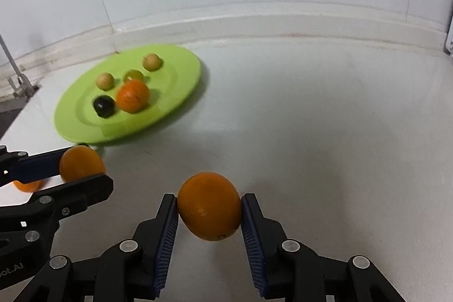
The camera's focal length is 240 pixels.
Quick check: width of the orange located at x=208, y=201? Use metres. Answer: It measures about 0.029 metres.
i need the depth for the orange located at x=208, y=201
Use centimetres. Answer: I'd estimate 10.3 centimetres.
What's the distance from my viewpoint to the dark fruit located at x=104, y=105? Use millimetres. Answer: That's 271 millimetres.
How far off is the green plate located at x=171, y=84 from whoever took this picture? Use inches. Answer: Maybe 12.0 inches.
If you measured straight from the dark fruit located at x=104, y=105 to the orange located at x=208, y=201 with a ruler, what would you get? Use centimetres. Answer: About 22.0 centimetres.
